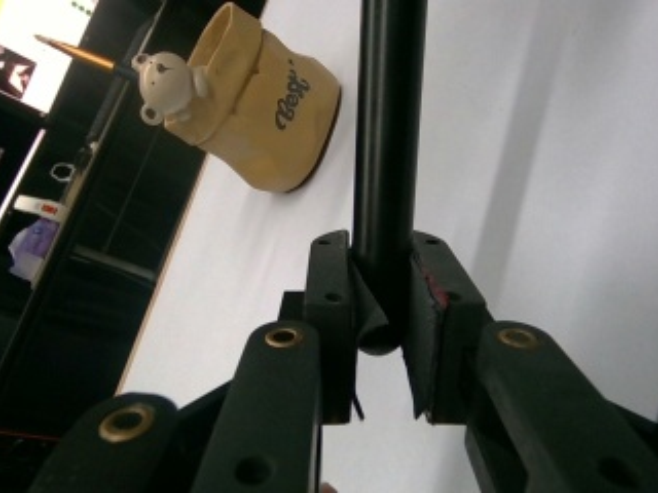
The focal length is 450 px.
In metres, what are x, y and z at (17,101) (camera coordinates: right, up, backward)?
(-0.963, 0.448, -1.376)

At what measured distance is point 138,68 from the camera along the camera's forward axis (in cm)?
21.5

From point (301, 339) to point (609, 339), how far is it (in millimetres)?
80

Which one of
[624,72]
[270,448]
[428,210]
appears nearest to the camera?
[270,448]

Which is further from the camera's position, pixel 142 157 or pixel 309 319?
pixel 142 157

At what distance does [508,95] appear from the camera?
0.527 ft

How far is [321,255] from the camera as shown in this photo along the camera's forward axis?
0.097 metres

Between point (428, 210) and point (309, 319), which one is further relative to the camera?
point (428, 210)

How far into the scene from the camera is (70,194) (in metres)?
1.169

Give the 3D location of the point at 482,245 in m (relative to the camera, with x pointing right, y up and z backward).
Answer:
(0.050, 0.000, -0.146)

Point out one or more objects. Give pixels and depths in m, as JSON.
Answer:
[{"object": "holder", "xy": [249, 97], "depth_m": 0.229}]

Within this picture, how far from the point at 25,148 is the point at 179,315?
4.554ft

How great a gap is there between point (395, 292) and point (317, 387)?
3.9cm

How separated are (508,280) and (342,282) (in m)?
0.071

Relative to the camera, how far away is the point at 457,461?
12.3 centimetres

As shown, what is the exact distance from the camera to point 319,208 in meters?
0.239

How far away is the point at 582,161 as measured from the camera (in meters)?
0.128

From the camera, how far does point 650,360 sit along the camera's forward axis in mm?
98
